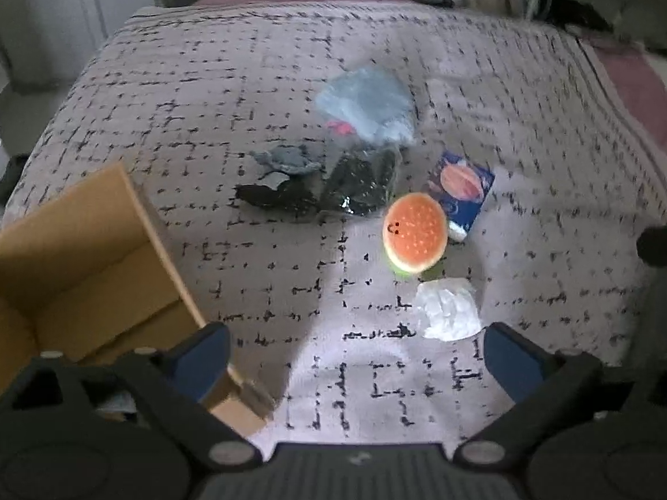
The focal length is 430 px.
### For this photo, is the patterned bedspread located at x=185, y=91 or the blue tissue pack closer to the camera?
blue tissue pack

### How much distance separates the camera from the cardboard box located at x=82, y=278, in m? Number only.
0.309

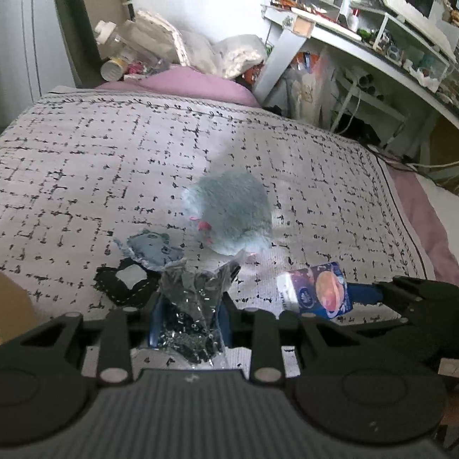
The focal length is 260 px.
### For this photo, is the patterned bedspread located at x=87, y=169 or the fluffy blue plush located at x=232, y=201 closer to the camera?
fluffy blue plush

